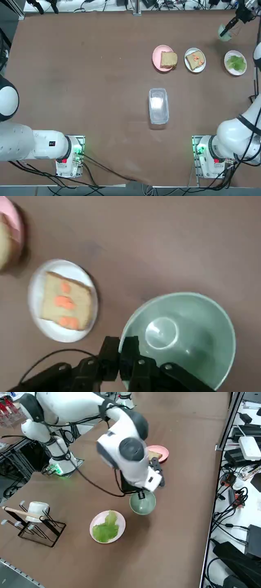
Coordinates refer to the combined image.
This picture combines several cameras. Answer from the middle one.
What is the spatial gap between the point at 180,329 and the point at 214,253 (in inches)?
6.06

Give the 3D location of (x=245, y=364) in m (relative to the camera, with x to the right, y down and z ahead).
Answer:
(0.183, 0.111, 0.251)

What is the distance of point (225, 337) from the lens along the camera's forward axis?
148 mm

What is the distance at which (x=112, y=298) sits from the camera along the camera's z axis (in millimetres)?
329

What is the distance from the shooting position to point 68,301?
1.129 ft

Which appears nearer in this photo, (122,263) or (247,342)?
(247,342)

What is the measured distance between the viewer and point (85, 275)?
33.1 centimetres

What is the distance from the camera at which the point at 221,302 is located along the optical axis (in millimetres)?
258

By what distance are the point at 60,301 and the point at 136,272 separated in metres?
0.186

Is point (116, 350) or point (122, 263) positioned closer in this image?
point (116, 350)

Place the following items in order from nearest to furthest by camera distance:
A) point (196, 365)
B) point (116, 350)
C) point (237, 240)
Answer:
point (116, 350), point (196, 365), point (237, 240)

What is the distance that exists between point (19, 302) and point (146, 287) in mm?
368

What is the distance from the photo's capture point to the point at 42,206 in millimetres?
380

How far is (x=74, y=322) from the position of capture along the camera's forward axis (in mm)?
344

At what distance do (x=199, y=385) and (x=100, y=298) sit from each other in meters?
0.280

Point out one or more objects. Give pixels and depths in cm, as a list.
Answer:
- pale-green cup (180, 334): 18.1 cm

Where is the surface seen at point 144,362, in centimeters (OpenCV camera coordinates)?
(0.8, 4.3, 10.1)

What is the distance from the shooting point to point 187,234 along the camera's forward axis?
0.881 feet
